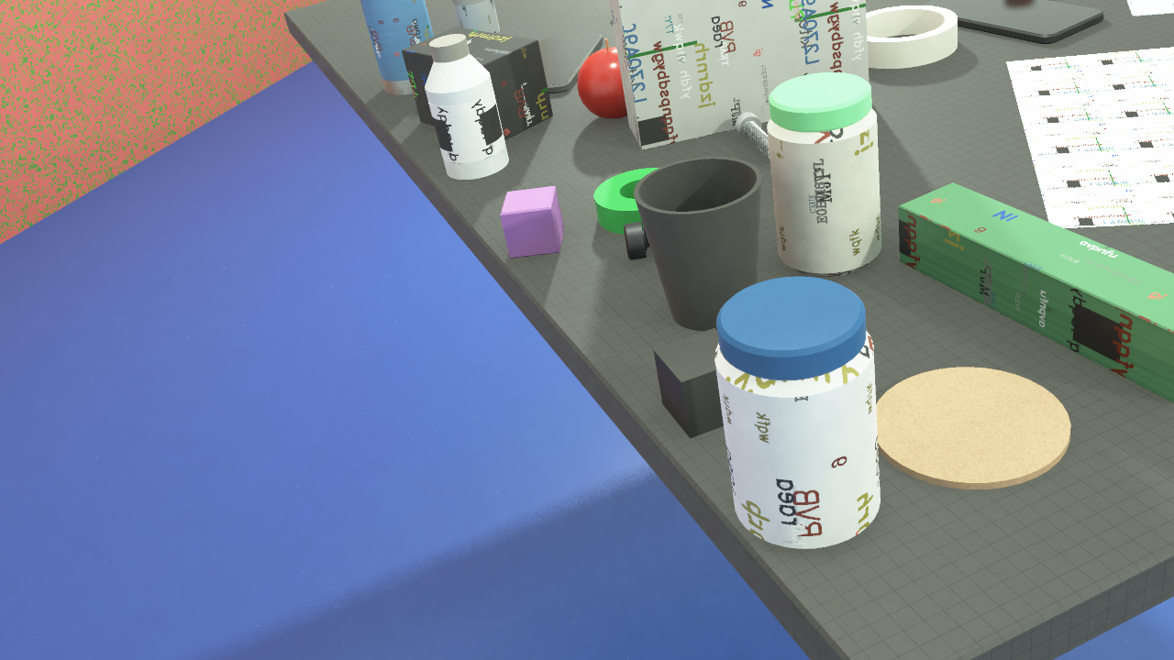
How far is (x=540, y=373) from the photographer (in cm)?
190.0

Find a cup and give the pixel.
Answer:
(702,239)

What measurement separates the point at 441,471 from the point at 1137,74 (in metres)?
1.143

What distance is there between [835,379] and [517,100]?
1.961ft

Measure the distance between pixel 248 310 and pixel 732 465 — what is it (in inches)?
76.12

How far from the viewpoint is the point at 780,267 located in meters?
0.724

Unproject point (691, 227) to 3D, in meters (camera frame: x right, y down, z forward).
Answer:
(0.058, -0.057, 0.627)

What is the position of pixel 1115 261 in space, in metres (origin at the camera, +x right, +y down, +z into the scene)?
(0.278, -0.036, 0.589)

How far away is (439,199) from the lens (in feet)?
3.050

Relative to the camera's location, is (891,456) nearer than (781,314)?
No

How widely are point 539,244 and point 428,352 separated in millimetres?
1261

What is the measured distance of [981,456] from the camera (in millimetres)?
534

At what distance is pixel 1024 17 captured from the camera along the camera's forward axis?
1004mm

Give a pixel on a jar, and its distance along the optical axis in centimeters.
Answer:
(825, 173), 66.0 centimeters

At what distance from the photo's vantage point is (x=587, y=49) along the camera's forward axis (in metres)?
1.140

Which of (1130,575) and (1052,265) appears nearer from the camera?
(1130,575)

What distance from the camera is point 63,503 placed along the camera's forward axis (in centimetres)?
181.8

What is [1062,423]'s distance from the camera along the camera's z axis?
1.785 feet

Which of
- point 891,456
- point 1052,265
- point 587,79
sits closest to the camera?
point 891,456
